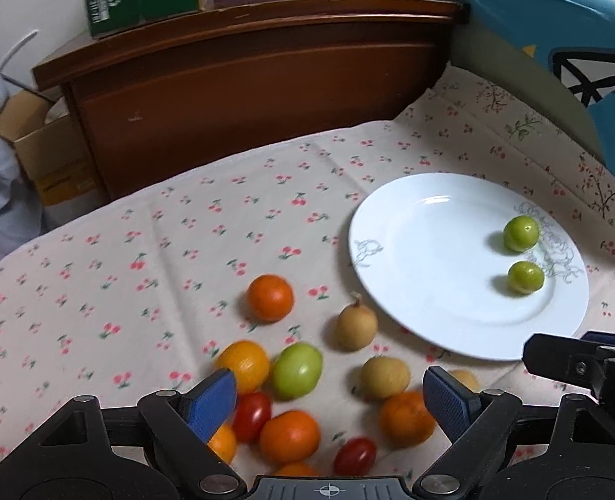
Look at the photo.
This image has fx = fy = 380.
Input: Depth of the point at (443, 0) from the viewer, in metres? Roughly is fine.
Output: 0.36
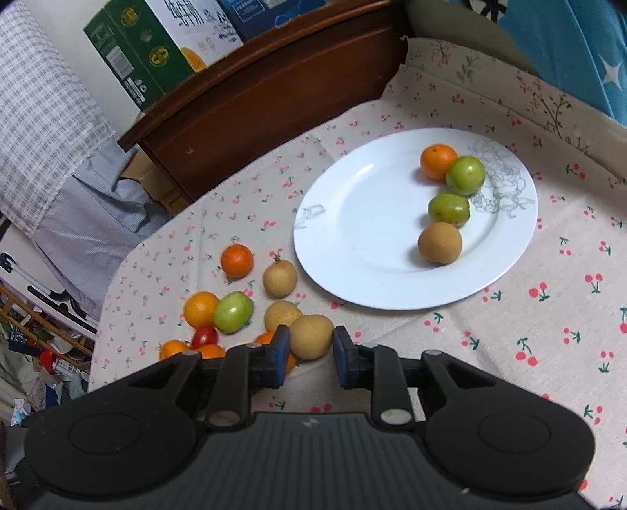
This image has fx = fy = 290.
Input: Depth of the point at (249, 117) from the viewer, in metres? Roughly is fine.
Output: 0.40
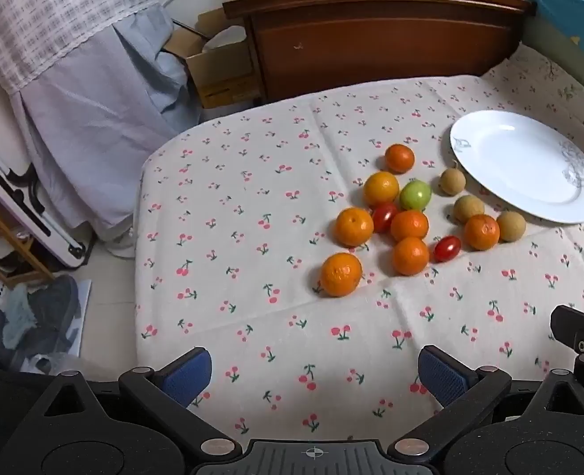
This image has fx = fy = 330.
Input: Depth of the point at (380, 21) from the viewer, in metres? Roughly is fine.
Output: 0.42
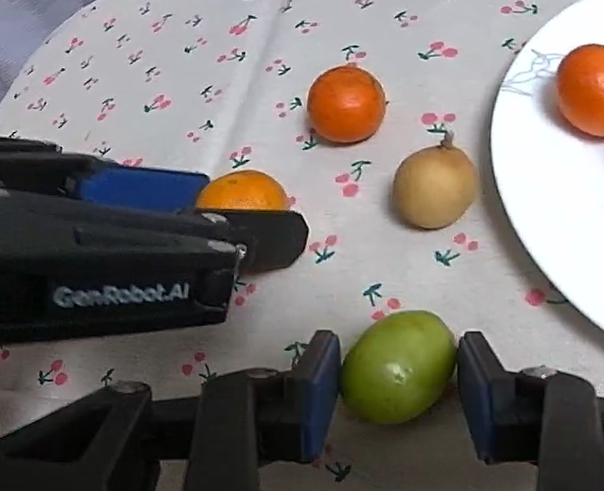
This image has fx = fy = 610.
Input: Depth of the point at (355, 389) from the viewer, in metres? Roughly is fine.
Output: 0.14
